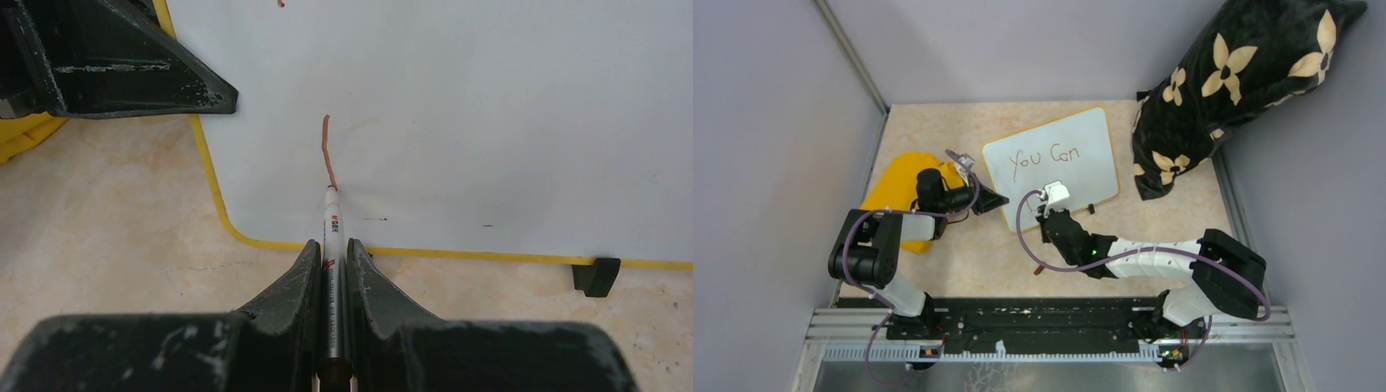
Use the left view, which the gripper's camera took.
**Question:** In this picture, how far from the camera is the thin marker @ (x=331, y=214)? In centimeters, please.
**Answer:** About 18.0 cm.

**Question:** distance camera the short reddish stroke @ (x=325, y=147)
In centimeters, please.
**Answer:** 21.2 cm, roughly.

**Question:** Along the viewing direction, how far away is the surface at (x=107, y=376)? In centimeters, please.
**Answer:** It's about 3.0 cm away.

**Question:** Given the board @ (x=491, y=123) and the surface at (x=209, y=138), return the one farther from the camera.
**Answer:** The surface at (x=209, y=138) is further.

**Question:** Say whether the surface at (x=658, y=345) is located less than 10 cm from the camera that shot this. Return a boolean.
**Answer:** False

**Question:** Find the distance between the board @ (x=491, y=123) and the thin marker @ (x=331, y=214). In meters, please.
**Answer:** Straight line: 0.096 m.

